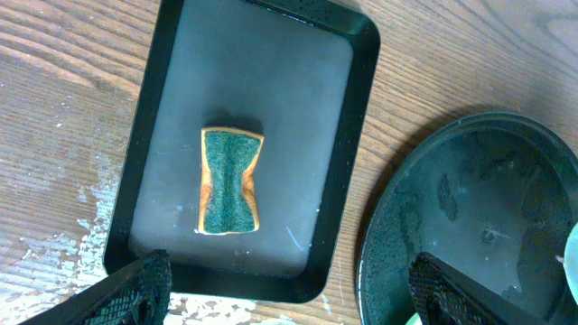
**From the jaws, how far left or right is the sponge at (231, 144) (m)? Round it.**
left 0.05 m

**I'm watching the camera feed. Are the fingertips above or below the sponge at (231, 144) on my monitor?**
below

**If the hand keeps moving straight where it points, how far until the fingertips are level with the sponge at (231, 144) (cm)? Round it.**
16 cm

